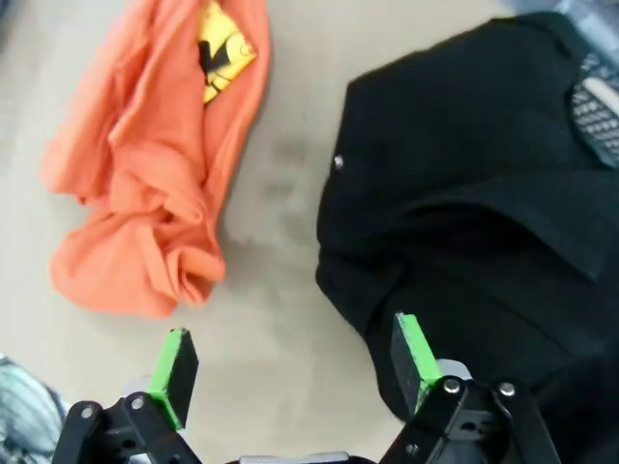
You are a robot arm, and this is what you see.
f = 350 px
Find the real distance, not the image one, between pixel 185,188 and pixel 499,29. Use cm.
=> 24.4 cm.
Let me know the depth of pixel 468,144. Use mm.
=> 170 mm.
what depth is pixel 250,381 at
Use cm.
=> 32.3 cm.
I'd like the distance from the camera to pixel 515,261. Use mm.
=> 149 mm.
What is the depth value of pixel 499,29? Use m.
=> 0.178 m.
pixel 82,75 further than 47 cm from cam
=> Nope.
